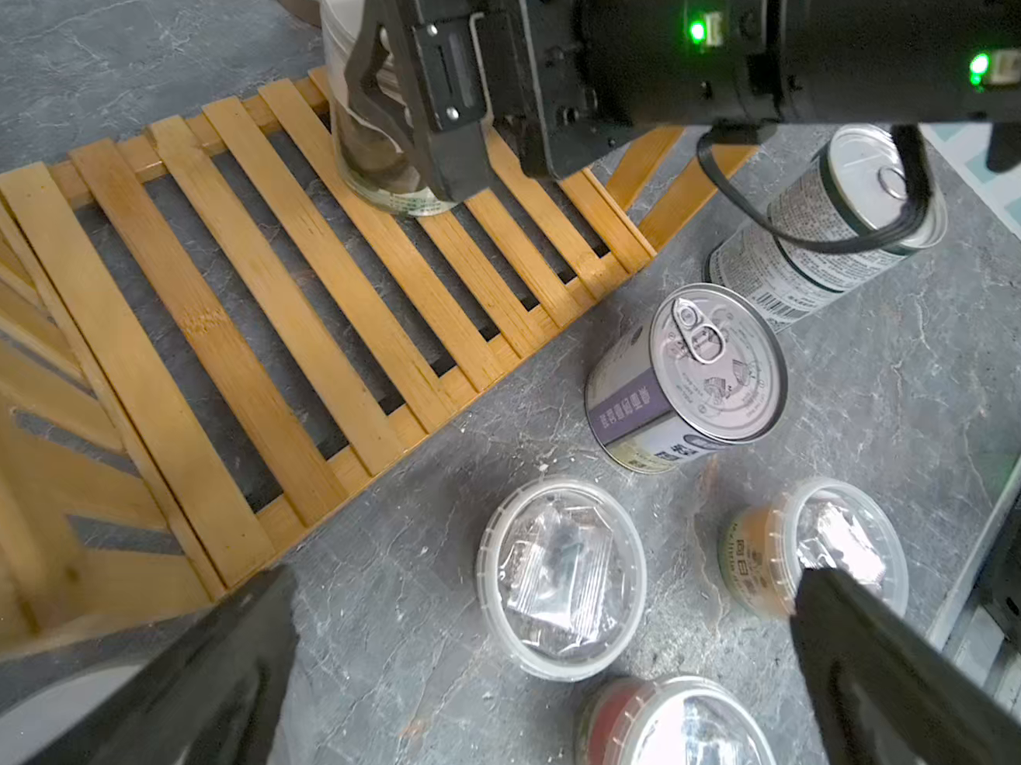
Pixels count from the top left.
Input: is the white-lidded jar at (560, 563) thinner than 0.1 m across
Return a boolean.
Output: True
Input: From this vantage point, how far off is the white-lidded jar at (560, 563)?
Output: 20.9 cm
